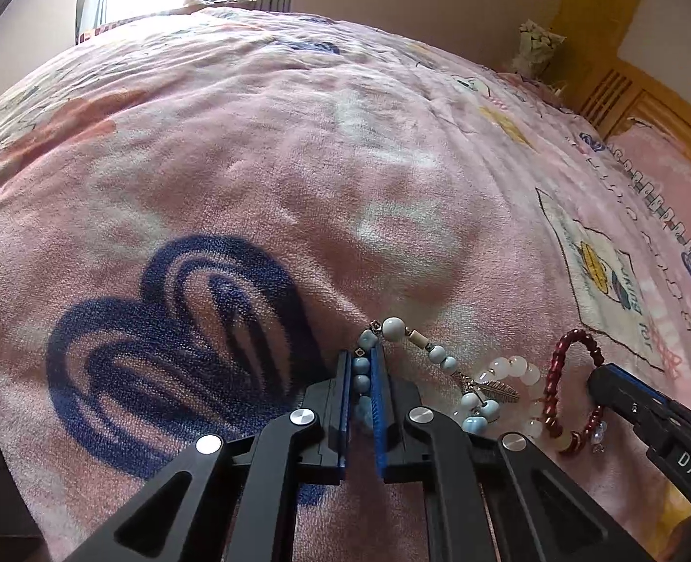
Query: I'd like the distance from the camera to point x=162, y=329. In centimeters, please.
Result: 9.8 cm.
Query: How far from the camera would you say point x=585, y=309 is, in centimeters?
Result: 16.4 cm.
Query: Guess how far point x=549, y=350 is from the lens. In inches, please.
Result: 5.3 in.
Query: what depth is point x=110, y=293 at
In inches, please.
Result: 3.9 in.
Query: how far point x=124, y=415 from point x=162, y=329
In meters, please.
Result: 0.037 m.
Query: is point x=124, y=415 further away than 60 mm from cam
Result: Yes.
